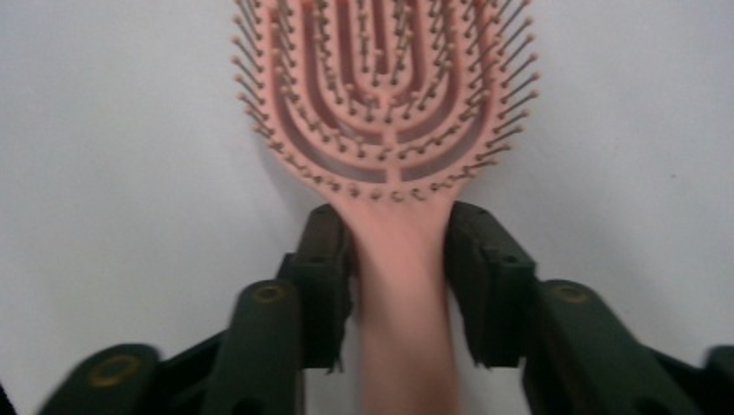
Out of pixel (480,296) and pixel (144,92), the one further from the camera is pixel (144,92).
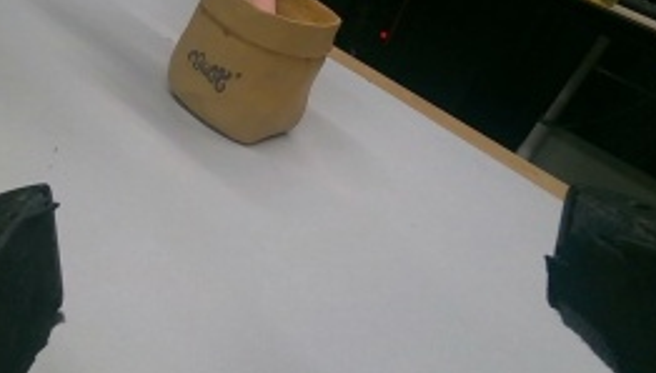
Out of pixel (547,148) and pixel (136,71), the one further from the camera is pixel (547,148).
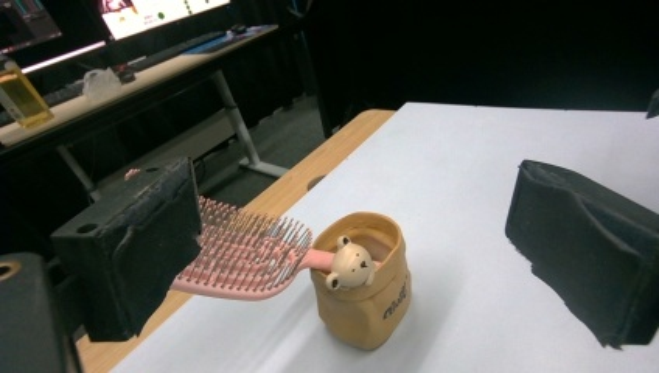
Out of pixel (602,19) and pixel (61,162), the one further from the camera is pixel (61,162).
